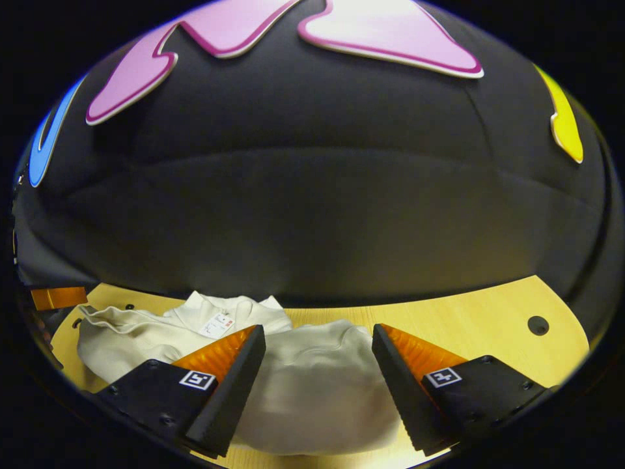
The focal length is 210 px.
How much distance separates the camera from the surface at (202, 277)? 0.261 meters.
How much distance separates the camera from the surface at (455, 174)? 0.144 meters.
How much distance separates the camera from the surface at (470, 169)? 0.139 meters.
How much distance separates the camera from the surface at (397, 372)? 0.078 meters.
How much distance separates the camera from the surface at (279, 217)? 0.182 meters.
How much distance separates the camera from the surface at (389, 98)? 0.109 meters.
